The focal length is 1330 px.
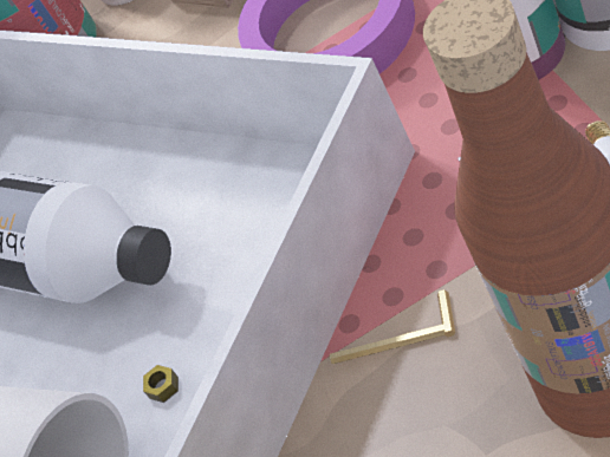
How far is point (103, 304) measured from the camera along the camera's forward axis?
0.73m

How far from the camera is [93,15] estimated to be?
2.924 feet

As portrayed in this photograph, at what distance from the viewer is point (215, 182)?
0.75 m

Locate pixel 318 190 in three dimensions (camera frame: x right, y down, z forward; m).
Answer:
(0.006, -0.018, 0.635)

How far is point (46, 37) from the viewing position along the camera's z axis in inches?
30.27

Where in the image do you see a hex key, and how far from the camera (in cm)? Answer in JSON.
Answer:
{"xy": [404, 339], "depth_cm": 64.3}

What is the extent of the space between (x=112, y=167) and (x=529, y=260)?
1.213ft

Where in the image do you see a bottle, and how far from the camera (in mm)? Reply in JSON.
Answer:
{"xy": [28, 234], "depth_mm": 693}

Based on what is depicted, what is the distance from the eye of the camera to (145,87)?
765 mm

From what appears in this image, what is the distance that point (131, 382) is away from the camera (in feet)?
2.26

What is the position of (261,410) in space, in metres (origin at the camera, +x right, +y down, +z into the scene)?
(-0.020, 0.084, 0.617)

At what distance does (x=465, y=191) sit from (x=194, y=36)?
1.296 feet

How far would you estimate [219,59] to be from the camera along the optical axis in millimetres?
708

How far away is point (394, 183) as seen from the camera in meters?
0.70
